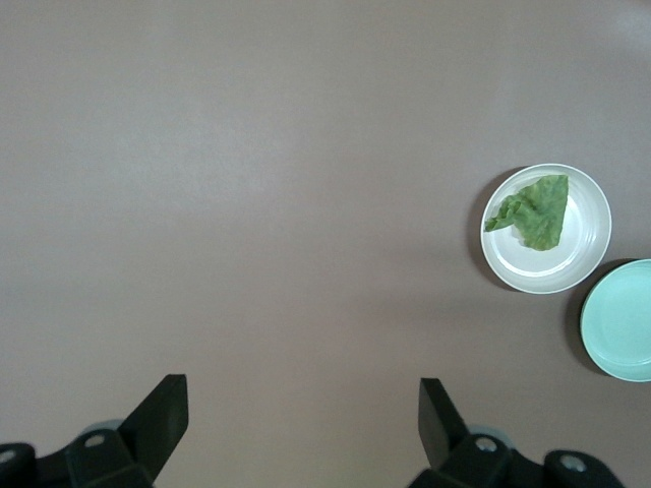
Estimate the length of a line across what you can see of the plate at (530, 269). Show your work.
Real size ~ 19.7 cm
Edge pixels: (545, 164), (545, 293)
Apparent size = 293 - 164 = 129 px
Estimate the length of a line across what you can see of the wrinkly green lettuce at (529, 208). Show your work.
Real size ~ 9.4 cm
Edge pixels: (502, 204), (564, 215)
Apparent size = sqrt((564 - 502)**2 + (215 - 204)**2) = 63 px
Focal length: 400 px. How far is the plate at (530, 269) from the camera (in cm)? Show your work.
Depth = focal length * real size / apparent size = 400 * 19.7 / 129 = 61.1 cm
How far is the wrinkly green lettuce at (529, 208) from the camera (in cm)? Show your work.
Depth = focal length * real size / apparent size = 400 * 9.4 / 63 = 59.7 cm
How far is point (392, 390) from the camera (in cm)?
64.9
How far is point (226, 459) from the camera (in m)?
0.665
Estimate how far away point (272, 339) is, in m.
0.638
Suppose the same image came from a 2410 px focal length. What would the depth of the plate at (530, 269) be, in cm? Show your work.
Depth = focal length * real size / apparent size = 2410 * 19.7 / 129 = 368.0 cm
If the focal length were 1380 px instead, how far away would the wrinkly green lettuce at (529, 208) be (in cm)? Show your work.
Depth = focal length * real size / apparent size = 1380 * 9.4 / 63 = 205.9 cm
